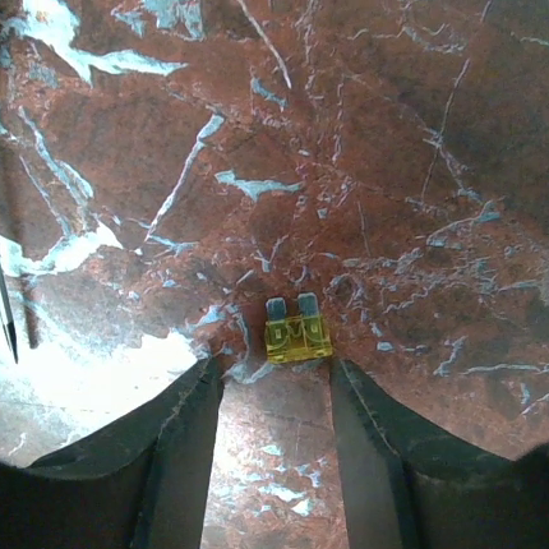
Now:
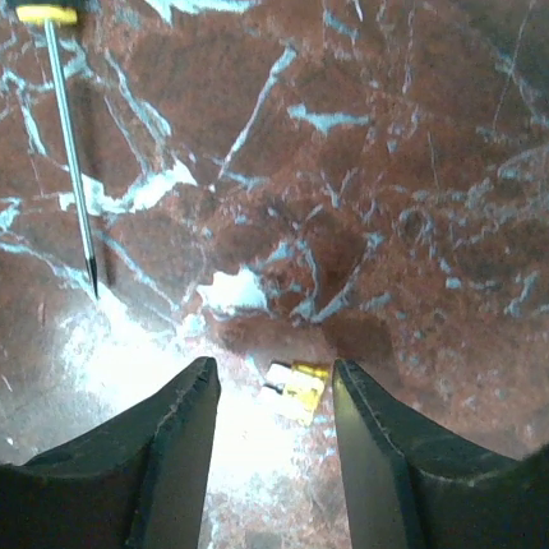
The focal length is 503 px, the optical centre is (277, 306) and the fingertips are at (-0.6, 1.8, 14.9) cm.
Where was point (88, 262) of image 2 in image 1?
[6, 325]
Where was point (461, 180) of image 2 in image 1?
[391, 248]
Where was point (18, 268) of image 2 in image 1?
out of view
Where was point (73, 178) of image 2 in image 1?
out of view
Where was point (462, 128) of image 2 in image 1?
[392, 198]
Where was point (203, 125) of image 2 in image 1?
[127, 188]
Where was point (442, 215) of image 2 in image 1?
[373, 281]
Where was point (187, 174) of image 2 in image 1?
[111, 237]
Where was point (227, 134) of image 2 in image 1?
[153, 198]
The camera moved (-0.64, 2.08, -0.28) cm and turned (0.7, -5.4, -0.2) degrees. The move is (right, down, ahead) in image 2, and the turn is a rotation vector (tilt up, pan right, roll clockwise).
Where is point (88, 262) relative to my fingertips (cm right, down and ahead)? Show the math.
Match in image 1: (6, 325)
Lens distortion: small
With the camera's turn undone = (6, 325) rotated by (-0.7, 5.4, 0.2) degrees = (64, 329)
Parallax in y = 329 - 262 = 67 px
Pixels from centre = 329 - 306 = 23 px
Depth = (focal length × move down - pixels from centre × move ahead) / parallax = (503 × 2.08 - 23 × (-0.28)) / 67 = (1046.24 - (-6.44)) / 67 = 1052.68 / 67 = 15.7 cm
Right of the camera = (x - centre x) × depth / focal length = (88 - 277) × 15.7 / 503 = -5.9 cm
Down from the camera = (y - centre y) × depth / focal length = (262 - 306) × 15.7 / 503 = -1.4 cm
Offset = (right, down, depth) - fingertips = (-5.9, -1.4, 15.7) - (-0.6, 1.8, 14.9) = (-5.3, -3.2, 0.8) cm
Between the fingers? no
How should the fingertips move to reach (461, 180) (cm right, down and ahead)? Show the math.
Match in image 1: (391, 248)
Lens distortion: small
With the camera's turn undone = (391, 248) rotated by (-0.7, 5.4, 0.2) degrees = (442, 253)
Parallax in y = 253 - 180 = 73 px
Pixels from centre = 253 - 306 = -53 px
Depth = (focal length × move down - pixels from centre × move ahead) / parallax = (503 × 2.08 - (-53) × (-0.28)) / 73 = (1046.24 - 14.84) / 73 = 1031.4 / 73 = 14.1 cm
Right of the camera = (x - centre x) × depth / focal length = (461 - 277) × 14.1 / 503 = 5.2 cm
Down from the camera = (y - centre y) × depth / focal length = (180 - 306) × 14.1 / 503 = -3.5 cm
Offset = (right, down, depth) - fingertips = (5.2, -3.5, 14.1) - (-0.6, 1.8, 14.9) = (5.8, -5.3, -0.8) cm
Between the fingers? no
